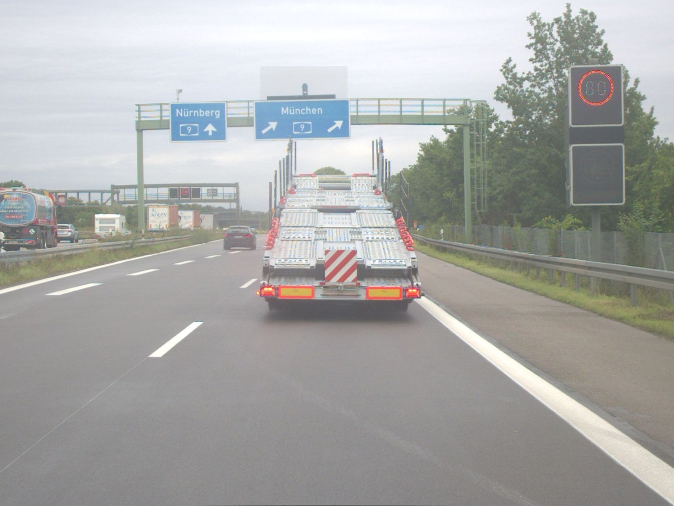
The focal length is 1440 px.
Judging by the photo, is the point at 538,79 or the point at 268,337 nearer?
the point at 268,337

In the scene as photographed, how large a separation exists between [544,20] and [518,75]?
2836mm

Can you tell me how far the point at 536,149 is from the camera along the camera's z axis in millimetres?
67447

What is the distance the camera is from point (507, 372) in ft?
50.4

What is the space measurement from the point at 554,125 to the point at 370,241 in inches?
1716

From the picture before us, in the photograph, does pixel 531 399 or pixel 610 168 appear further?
pixel 610 168

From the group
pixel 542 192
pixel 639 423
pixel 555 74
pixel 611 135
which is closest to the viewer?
pixel 639 423

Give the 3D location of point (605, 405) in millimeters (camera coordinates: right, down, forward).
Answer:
(2341, 1323, 12624)

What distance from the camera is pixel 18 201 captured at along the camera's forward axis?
76.0 m

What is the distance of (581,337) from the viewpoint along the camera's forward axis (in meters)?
20.1

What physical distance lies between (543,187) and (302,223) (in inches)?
1974

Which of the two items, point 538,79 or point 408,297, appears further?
point 538,79

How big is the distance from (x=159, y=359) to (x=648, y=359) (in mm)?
5786

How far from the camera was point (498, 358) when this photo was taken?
1700 centimetres

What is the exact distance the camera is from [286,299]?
2176 centimetres

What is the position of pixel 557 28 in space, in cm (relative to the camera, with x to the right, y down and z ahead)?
(1051, -1058, 6883)

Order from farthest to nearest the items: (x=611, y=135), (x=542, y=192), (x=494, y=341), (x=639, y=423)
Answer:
(x=542, y=192)
(x=611, y=135)
(x=494, y=341)
(x=639, y=423)

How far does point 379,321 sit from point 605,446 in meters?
11.7

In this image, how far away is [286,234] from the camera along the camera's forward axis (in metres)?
24.8

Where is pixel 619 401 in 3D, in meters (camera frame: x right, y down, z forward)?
(2.53, 1.32, 12.96)

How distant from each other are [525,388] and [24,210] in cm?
6479

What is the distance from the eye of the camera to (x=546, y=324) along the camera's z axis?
22.9 meters

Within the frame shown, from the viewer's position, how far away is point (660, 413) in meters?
12.3
